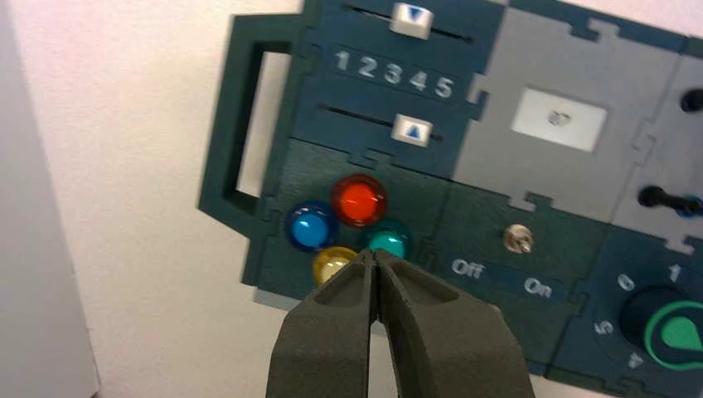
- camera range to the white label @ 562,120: 17.0 centimetres.
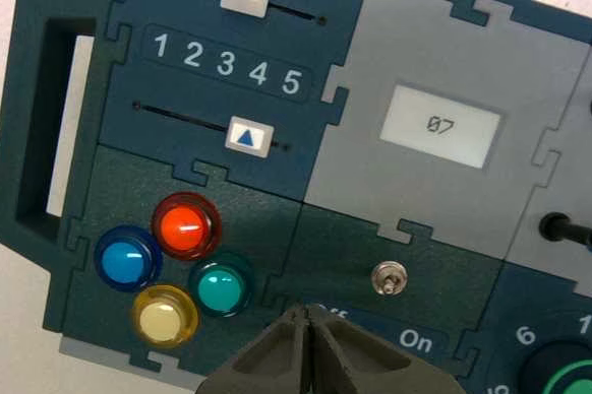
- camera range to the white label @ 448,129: 19.7 centimetres.
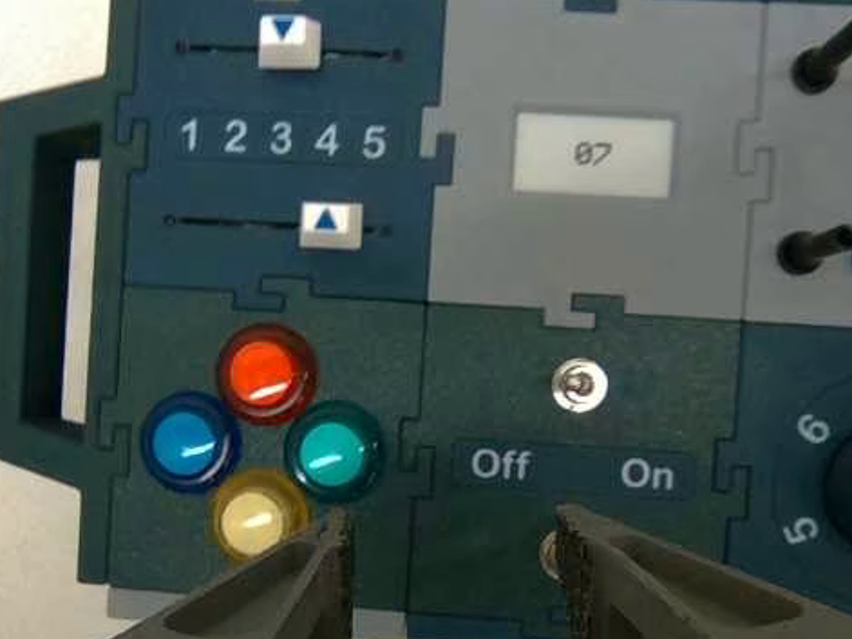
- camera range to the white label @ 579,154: 23.7 centimetres.
